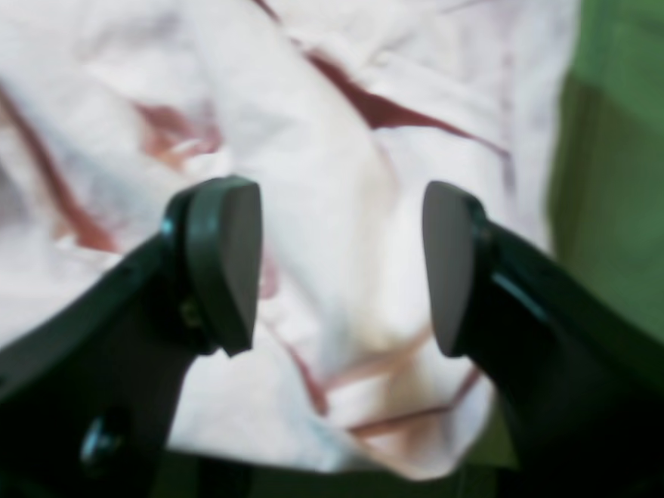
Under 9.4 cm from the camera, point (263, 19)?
Nope.
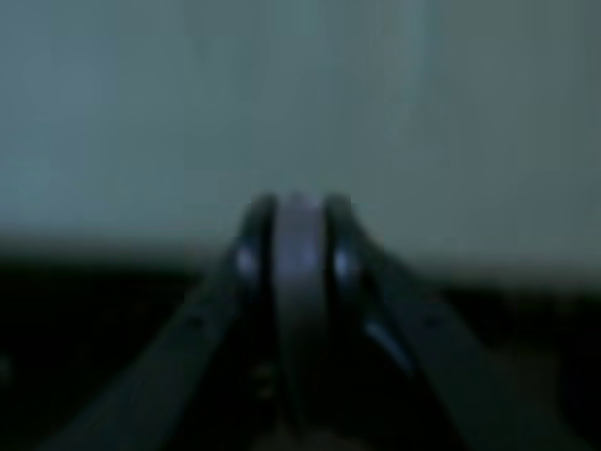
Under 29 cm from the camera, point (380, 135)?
Yep.
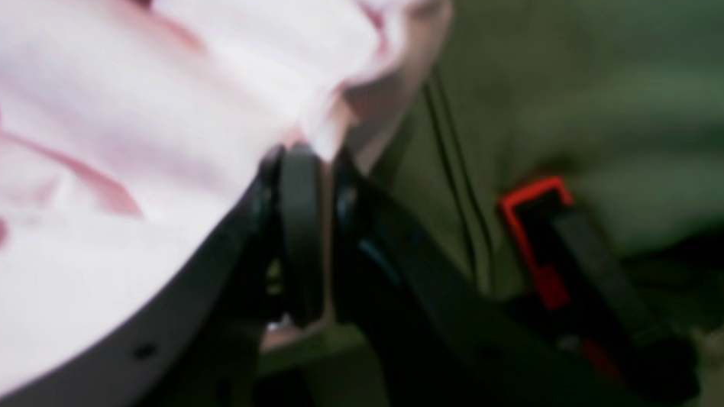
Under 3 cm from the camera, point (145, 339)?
Nope.
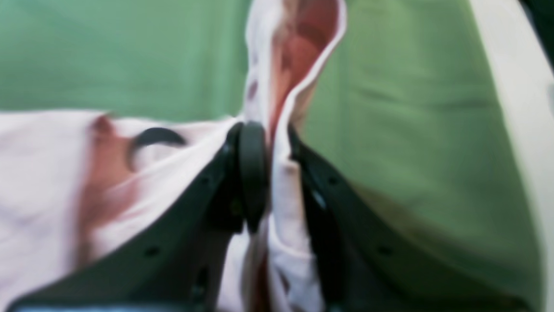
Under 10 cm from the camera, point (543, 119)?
Nope.
